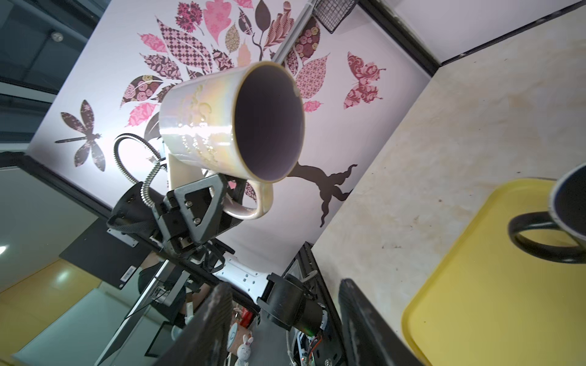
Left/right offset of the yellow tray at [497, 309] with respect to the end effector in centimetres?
Right: 24.9 centimetres
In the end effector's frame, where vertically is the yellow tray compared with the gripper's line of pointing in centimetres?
Down: 15.1 centimetres
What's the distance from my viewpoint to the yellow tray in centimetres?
23.7 centimetres
